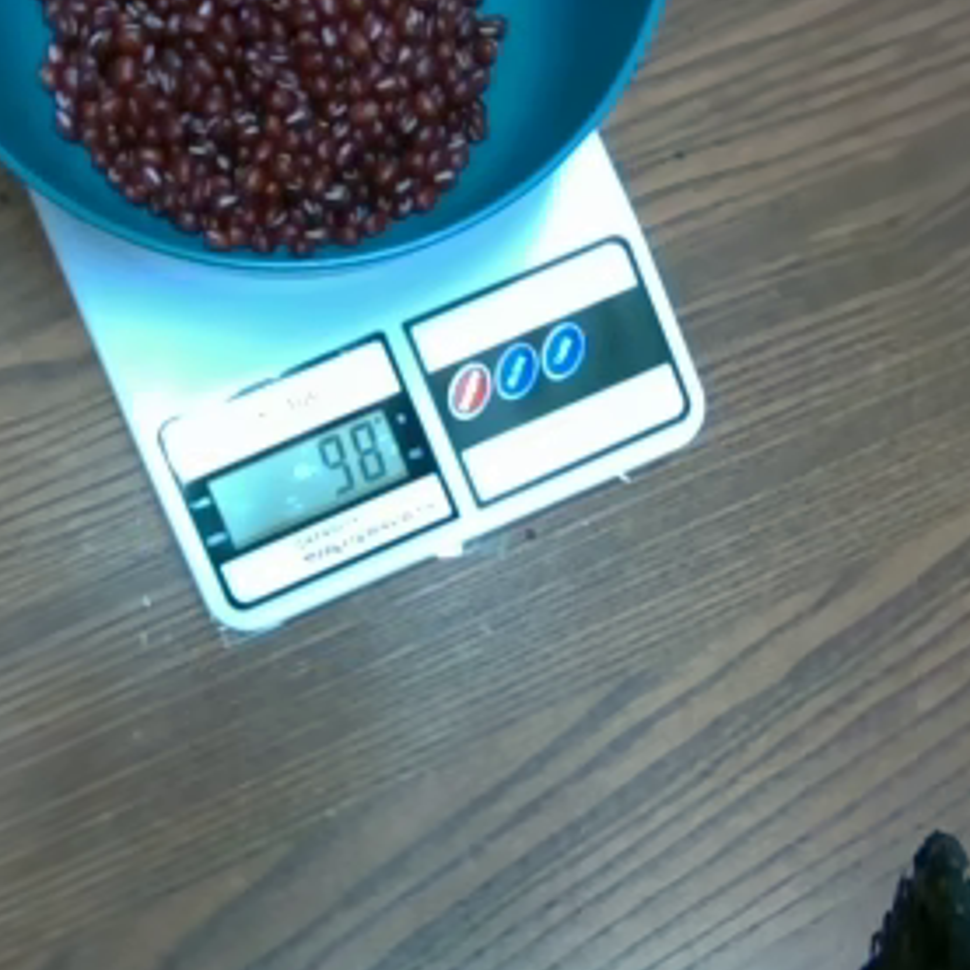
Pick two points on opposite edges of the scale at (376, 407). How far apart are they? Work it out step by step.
Physical span ~ 15.1 cm
Edges: (130, 423), (635, 223)
Span in pixels = sqrt((635 - 130)**2 + (423 - 223)**2) = 543 px
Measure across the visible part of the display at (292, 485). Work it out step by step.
Physical span ~ 5.2 cm
Edges: (223, 516), (396, 441)
Span in pixels = sqrt((396 - 223)**2 + (516 - 441)**2) = 189 px
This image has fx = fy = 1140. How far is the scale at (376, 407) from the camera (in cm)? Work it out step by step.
Depth = focal length * physical span / span in pixels = 1140 * 15.1 / 543 = 31.7 cm
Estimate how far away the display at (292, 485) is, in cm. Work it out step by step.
Depth = focal length * physical span / span in pixels = 1140 * 5.2 / 189 = 31.4 cm
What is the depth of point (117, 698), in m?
0.33
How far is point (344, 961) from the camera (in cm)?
32.6
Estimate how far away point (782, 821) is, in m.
0.34
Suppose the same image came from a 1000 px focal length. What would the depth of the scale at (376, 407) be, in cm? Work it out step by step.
Depth = focal length * physical span / span in pixels = 1000 * 15.1 / 543 = 27.8 cm
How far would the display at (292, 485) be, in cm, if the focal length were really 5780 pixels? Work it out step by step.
Depth = focal length * physical span / span in pixels = 5780 * 5.2 / 189 = 159.0 cm
